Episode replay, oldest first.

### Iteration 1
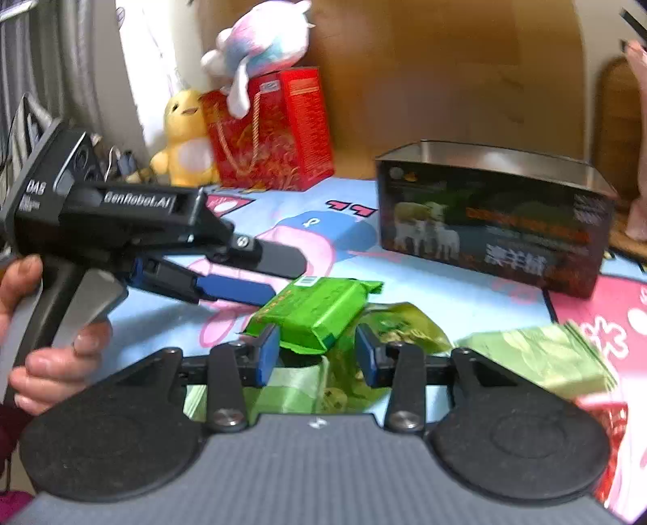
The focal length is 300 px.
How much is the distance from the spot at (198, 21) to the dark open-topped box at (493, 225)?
30.0 inches
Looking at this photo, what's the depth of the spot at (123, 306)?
10.4 inches

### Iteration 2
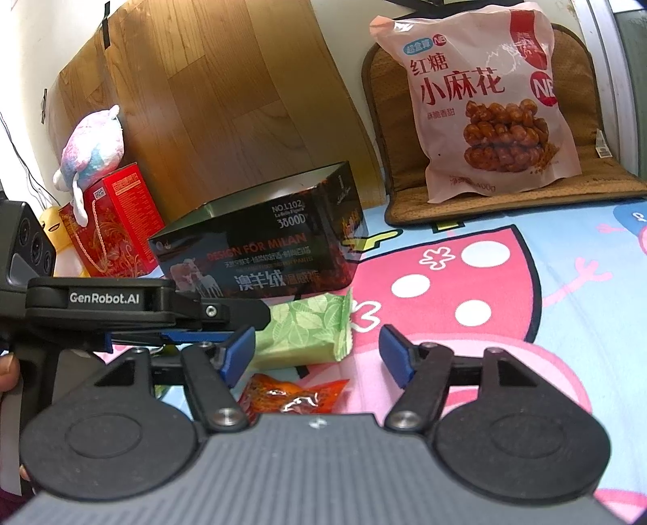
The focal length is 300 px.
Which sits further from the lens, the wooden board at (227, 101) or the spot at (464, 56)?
the wooden board at (227, 101)
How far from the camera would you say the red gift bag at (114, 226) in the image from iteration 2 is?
17.5 inches
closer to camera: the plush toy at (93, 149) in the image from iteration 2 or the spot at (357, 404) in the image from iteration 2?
the spot at (357, 404) in the image from iteration 2

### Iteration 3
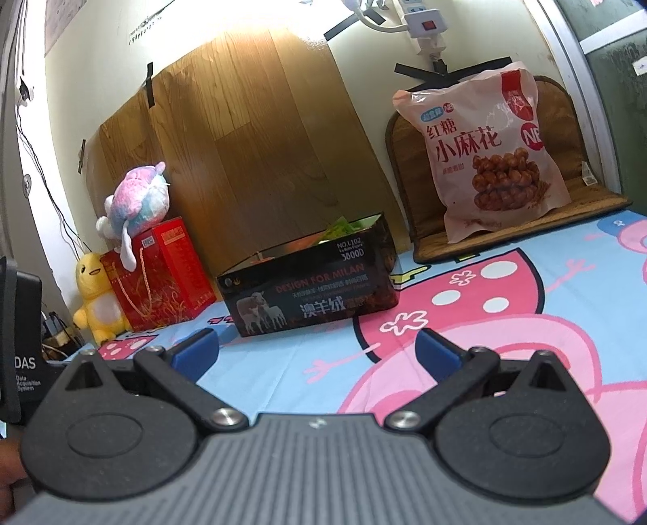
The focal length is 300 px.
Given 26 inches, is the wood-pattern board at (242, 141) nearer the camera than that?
yes
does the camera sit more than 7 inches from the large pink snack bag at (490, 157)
yes
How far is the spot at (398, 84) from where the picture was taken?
16.8 inches
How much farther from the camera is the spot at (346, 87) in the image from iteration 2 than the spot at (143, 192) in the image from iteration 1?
10.0 inches
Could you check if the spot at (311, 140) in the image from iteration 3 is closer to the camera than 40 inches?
yes
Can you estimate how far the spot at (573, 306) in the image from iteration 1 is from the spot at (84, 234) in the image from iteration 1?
12.1 inches
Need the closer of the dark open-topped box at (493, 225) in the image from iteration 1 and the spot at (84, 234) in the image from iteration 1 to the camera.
the spot at (84, 234) in the image from iteration 1
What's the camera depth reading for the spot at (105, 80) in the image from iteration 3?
21.5 inches
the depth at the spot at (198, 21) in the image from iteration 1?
20.3 inches
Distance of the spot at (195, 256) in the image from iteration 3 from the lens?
23.5 inches
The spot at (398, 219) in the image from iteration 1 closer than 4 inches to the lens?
no
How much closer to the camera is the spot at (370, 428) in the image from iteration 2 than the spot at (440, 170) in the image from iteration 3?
12.8 inches
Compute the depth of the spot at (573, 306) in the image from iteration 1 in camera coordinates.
6.2 inches
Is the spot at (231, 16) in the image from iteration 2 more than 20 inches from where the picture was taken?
no
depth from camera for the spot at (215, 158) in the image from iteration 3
20.7 inches
